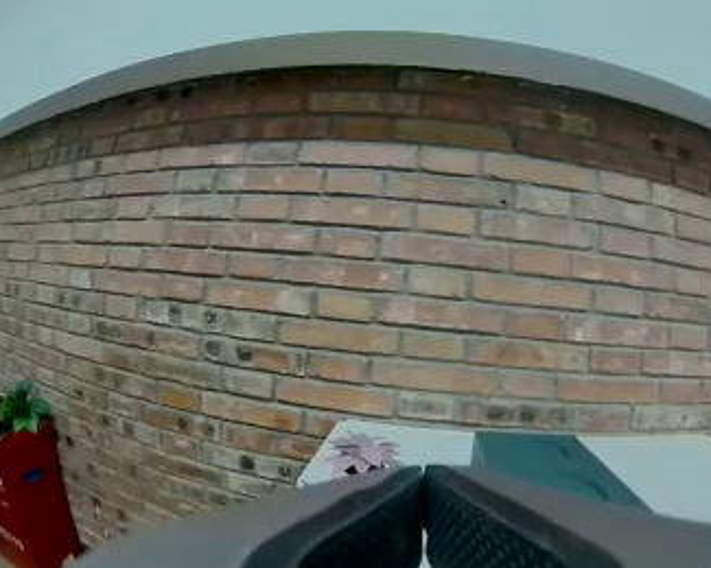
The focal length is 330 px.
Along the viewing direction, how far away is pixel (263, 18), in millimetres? 520
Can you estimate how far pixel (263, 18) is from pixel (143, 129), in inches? 16.7
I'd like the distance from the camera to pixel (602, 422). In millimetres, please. 488
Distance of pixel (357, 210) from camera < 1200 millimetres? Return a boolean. true
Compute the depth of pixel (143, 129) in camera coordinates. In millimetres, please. 741
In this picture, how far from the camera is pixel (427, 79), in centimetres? 59.5
